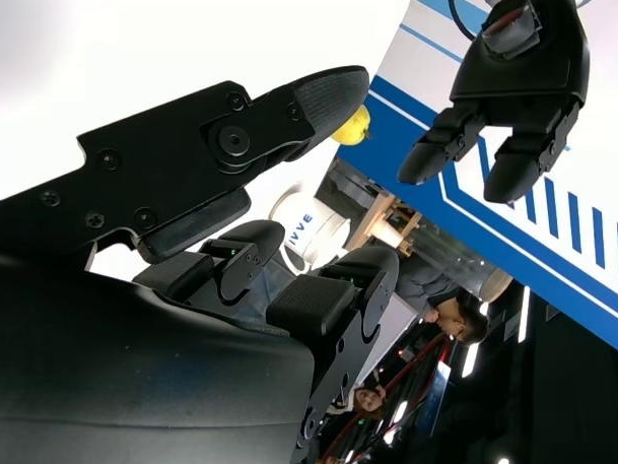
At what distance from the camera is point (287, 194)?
1.972 feet

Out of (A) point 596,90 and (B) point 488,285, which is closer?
(A) point 596,90

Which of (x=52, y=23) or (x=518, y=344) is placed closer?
(x=52, y=23)

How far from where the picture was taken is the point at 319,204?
0.579m

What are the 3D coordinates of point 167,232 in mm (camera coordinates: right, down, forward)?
(-28, 0, 79)

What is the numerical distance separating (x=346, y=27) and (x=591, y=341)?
4.031 metres

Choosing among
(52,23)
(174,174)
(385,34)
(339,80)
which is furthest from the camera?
(385,34)

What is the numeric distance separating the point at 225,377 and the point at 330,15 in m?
0.405

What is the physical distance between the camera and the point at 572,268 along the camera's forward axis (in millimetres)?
1059

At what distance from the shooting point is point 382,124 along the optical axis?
1.173m

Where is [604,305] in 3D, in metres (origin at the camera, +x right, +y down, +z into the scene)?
(0.794, 0.197, 1.050)

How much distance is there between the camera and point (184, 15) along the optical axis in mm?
236

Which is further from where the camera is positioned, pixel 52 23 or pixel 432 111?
pixel 432 111

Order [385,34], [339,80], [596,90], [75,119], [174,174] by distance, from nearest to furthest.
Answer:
[174,174]
[339,80]
[75,119]
[385,34]
[596,90]

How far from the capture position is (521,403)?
3.459 meters

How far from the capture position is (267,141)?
8.7 cm

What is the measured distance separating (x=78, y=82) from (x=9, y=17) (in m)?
0.044

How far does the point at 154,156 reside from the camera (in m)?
0.076

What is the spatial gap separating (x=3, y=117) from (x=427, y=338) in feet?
16.627

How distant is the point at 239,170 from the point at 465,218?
1.171 meters

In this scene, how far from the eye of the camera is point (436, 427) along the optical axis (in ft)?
13.068

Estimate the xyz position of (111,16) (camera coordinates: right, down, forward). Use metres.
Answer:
(-0.097, -0.106, 0.197)
